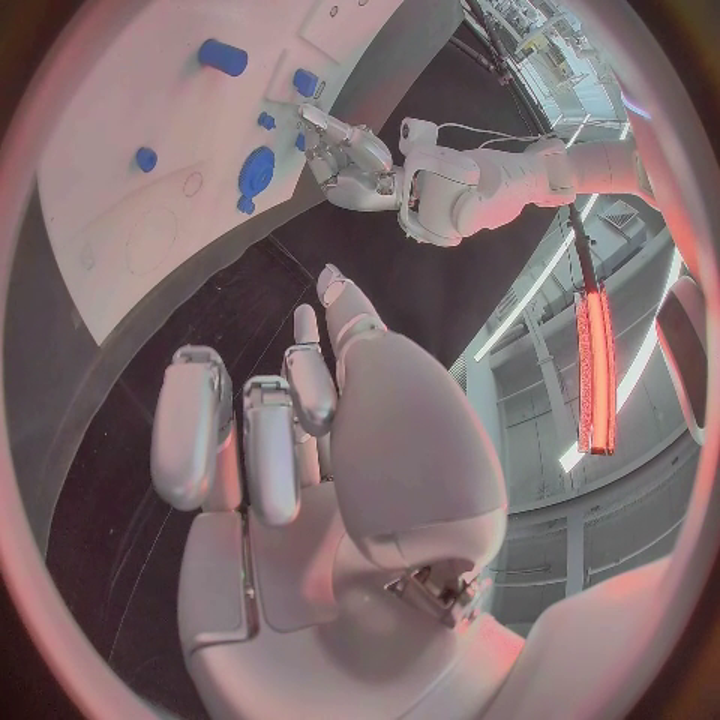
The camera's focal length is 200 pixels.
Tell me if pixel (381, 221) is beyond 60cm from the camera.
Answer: Yes
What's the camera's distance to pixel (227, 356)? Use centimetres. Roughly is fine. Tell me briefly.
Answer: Relative to the camera, pixel (227, 356) sits at a depth of 71cm.
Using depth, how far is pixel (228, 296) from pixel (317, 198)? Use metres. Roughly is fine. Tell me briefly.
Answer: The straight-line distance between pixel (228, 296) and pixel (317, 198) is 0.51m.
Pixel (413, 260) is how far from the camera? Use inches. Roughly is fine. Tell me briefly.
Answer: In this image, the depth of pixel (413, 260) is roughly 40in.
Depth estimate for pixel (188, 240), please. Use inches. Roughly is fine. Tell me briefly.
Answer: Pixel (188, 240) appears at a camera distance of 7in.
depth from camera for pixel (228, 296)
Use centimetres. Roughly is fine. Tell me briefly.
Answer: The camera sees pixel (228, 296) at a depth of 75cm.
